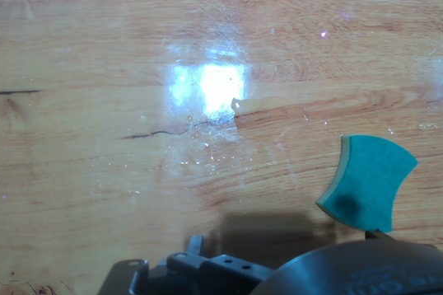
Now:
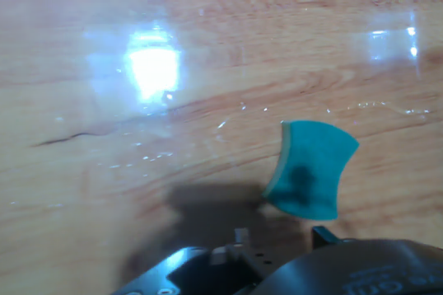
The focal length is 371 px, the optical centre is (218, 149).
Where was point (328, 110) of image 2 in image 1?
[389, 128]
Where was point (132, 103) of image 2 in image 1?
[203, 108]
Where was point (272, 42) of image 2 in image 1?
[337, 61]
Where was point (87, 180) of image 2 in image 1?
[160, 173]
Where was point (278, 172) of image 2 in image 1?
[334, 182]
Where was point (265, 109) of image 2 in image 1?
[326, 122]
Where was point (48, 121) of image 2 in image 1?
[133, 119]
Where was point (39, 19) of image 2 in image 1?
[135, 32]
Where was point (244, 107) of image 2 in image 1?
[306, 119]
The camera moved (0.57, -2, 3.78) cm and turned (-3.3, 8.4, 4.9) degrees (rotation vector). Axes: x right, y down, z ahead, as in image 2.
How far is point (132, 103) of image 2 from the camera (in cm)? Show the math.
Same point in image 1: (203, 108)
Lens distortion: small
Corrected for the turn = (203, 108) rotated by (3.3, -8.4, -4.9) degrees = (143, 89)
Parallax in y = 89 - 103 = -14 px
Pixels from centre = 89 - 149 = -60 px
Depth = (focal length × move down - pixels from centre × move ahead) / parallax = (371 × (-2) - (-60) × 3.78) / (-14) = (-742 - (-226.8)) / (-14) = -515.2 / (-14) = 36.8 cm
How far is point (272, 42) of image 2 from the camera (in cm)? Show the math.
Same point in image 1: (337, 61)
Lens distortion: small
Corrected for the turn = (337, 61) rotated by (3.3, -8.4, -4.9) degrees = (272, 34)
Parallax in y = 34 - 42 = -8 px, too small to triangulate
Estimated depth ≈ 39.4 cm
